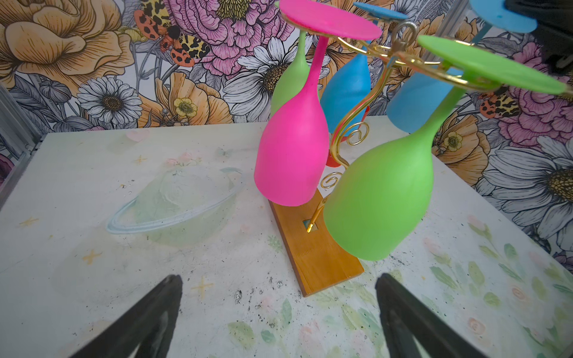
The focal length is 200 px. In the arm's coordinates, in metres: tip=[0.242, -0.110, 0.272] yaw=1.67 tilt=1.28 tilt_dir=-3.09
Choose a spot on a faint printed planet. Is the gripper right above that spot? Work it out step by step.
Faint printed planet: at (183, 206)
Where the gripper would land: below the image
Error right in the image ≈ -0.151 m
Error up in the image ≈ 0.223 m
Image right, in the arm's axes = (cos(yaw), sin(yaw)) = (cos(1.67), sin(1.67)) = (-0.099, 0.995)
Image up, in the arm's axes = (-sin(yaw), cos(yaw)) = (-0.995, -0.099)
Move = error right * image right + error up * image up = -0.151 * (-0.099, 0.995) + 0.223 * (-0.995, -0.099) = (-0.207, -0.172) m
Target = tip + move = (0.242, -0.110) + (-0.207, -0.172) = (0.035, -0.282) m
Distance to move = sqrt((-0.207)^2 + (-0.172)^2) = 0.269 m
Lined up (within 0.02 m)? 0.269 >= 0.02, so no
